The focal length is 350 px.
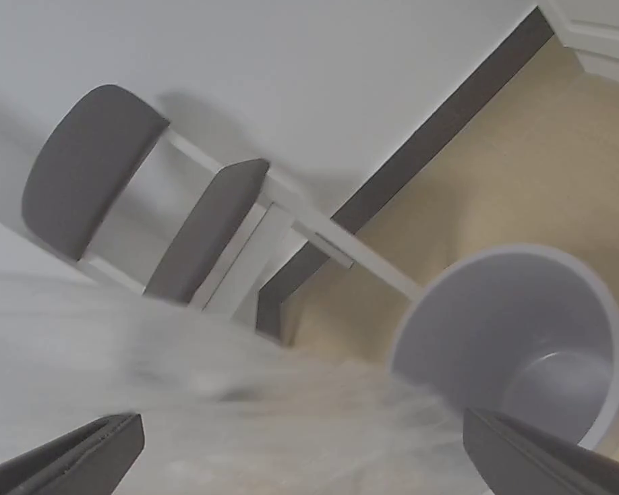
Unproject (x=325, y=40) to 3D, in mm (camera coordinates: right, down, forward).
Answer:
(39, -476, 729)

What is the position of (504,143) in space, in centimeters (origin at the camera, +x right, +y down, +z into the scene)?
(44.4, -23.3, 71.5)

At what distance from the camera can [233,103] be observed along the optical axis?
0.800 meters

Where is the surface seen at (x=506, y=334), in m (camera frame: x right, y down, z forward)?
(0.248, 0.110, 0.399)

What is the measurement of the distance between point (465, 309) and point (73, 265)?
80.3 cm

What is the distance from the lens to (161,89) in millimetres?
763

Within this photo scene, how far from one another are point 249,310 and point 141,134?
0.596m

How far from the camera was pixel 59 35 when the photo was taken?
0.649 meters

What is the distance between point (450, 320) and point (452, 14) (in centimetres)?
73.3

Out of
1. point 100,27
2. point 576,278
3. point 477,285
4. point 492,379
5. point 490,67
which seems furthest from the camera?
point 490,67

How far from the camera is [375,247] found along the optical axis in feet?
3.013

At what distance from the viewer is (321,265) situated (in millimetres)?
1087

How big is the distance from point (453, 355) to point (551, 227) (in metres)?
0.319

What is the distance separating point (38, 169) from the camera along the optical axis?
63.2 cm

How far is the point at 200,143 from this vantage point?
851 mm

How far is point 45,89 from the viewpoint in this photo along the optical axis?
71.9cm

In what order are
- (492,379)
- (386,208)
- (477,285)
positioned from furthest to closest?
(386,208)
(492,379)
(477,285)

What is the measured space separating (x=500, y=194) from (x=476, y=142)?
0.206 meters

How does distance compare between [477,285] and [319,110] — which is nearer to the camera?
[477,285]

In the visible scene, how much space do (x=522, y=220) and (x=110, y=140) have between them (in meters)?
0.847

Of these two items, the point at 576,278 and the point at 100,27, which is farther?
the point at 100,27

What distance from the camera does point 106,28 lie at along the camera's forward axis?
0.661m
